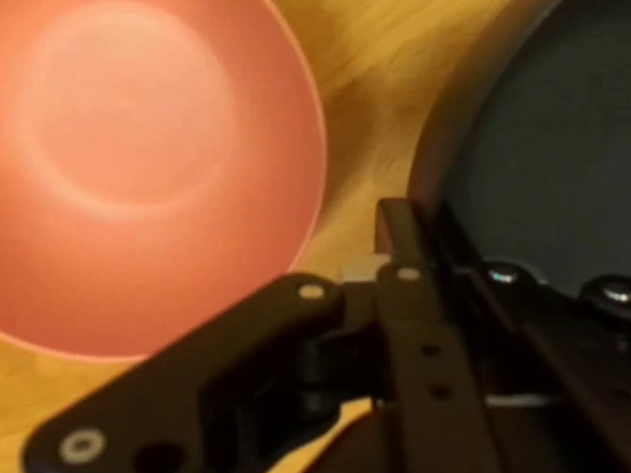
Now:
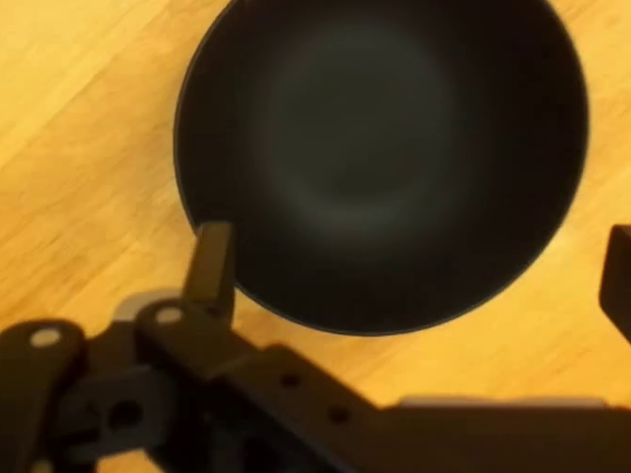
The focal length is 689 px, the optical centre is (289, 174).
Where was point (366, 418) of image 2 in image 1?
on the gripper
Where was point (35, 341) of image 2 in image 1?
on the gripper
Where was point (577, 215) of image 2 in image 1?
hidden
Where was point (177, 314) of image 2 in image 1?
on the gripper
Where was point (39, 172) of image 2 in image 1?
out of view
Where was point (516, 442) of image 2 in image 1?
on the gripper
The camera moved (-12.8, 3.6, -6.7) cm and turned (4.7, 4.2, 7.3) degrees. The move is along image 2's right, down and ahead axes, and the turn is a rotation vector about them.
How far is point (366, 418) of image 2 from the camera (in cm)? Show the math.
Same point in image 1: it moves with the camera, so can't triangulate
Estimated depth: about 8.4 cm
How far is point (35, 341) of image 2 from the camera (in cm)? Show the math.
Same point in image 1: it moves with the camera, so can't triangulate
Estimated depth: about 10.4 cm
